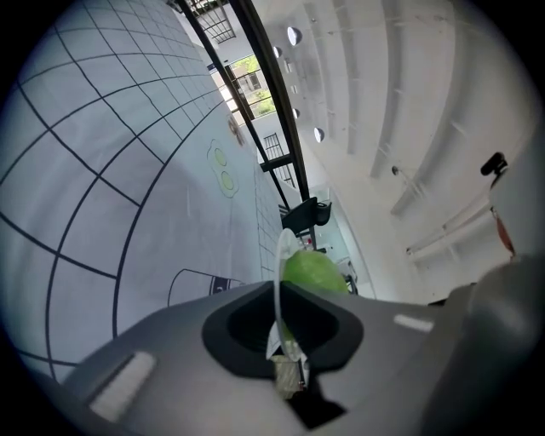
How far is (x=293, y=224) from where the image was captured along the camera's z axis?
3.668ft

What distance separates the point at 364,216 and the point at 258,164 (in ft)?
12.402

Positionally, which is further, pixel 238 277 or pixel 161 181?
pixel 238 277

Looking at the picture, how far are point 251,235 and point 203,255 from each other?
0.610ft

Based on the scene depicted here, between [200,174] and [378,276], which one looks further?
[378,276]

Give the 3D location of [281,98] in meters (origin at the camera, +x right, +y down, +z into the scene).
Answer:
(0.025, -0.591, 0.498)

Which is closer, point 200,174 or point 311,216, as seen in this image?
point 200,174

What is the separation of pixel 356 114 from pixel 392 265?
451.5cm

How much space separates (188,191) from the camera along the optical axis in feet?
0.544

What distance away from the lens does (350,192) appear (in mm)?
3772

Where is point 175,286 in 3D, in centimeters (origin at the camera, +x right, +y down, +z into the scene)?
(-10.5, 7.2, 10.5)

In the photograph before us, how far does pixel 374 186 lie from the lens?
349.1 centimetres

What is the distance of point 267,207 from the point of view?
620mm

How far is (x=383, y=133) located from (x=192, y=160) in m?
4.228

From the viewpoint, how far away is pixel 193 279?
130 millimetres

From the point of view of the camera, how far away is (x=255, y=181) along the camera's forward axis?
0.542 meters

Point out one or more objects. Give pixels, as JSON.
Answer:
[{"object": "vegetable", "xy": [315, 272]}]

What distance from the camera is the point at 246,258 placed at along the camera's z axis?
0.274 metres
